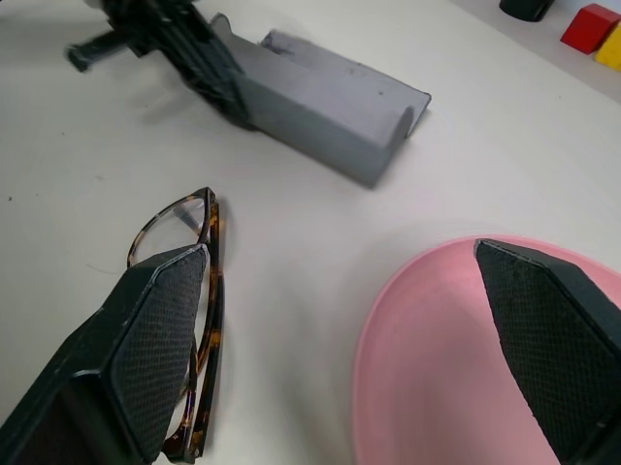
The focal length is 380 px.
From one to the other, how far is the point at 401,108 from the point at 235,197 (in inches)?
5.63

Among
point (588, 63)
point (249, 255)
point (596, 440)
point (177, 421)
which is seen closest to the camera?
point (596, 440)

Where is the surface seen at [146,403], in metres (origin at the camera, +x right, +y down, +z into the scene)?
(-0.028, 0.030, 0.066)

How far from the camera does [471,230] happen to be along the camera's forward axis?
9.47 inches

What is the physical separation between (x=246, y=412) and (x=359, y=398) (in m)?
0.048

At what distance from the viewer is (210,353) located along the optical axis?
0.556ft

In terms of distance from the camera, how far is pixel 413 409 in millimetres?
164

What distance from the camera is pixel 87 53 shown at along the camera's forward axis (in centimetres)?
20.3

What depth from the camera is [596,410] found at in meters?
0.060

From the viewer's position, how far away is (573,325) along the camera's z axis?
0.065 metres

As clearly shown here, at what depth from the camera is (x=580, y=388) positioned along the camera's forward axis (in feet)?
0.209

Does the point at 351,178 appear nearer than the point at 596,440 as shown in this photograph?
No

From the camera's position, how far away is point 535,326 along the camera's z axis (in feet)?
0.250

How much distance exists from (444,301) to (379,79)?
0.616ft

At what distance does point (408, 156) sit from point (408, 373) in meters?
0.160

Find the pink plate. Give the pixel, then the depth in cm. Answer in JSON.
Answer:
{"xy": [437, 379], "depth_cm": 17.3}

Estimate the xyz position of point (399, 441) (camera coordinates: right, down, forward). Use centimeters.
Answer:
(3.8, 8.6, 15.6)

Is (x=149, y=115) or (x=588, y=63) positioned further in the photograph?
(x=588, y=63)
